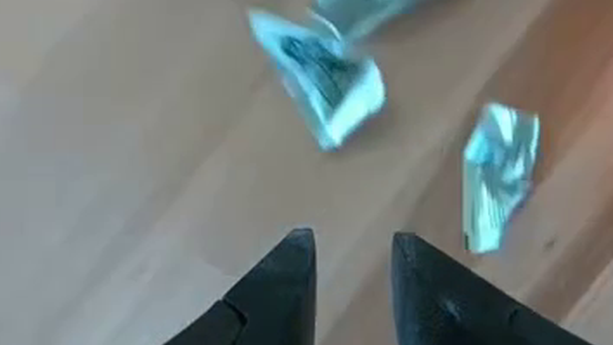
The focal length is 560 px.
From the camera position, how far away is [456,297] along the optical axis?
0.258 feet

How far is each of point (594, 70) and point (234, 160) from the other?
0.144 m

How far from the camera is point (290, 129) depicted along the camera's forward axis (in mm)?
211

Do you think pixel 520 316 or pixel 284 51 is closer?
pixel 520 316

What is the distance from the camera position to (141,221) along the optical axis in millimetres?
211

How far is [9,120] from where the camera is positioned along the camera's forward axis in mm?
204

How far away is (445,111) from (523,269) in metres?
0.071

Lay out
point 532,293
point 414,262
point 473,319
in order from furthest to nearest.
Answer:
point 532,293 → point 414,262 → point 473,319

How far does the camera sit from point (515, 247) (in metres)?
0.222

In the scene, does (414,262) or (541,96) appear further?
(541,96)

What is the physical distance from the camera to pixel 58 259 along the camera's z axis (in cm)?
21.1

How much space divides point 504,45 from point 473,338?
0.169 metres

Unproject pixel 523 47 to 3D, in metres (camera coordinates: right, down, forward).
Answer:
(0.084, -0.048, 0.214)

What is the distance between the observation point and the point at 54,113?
0.672ft

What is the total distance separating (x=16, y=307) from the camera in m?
0.211

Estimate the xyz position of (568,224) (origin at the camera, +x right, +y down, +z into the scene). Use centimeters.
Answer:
(10.5, 2.1, 22.3)

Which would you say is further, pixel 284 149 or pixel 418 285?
pixel 284 149

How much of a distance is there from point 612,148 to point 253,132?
0.142 metres

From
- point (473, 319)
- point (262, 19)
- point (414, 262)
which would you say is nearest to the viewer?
point (473, 319)

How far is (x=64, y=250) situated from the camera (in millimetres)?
211

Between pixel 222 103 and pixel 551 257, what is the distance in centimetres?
14.3

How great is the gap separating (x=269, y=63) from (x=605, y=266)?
0.157 m

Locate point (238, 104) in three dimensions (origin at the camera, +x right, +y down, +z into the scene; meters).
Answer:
(-0.025, -0.025, 0.209)
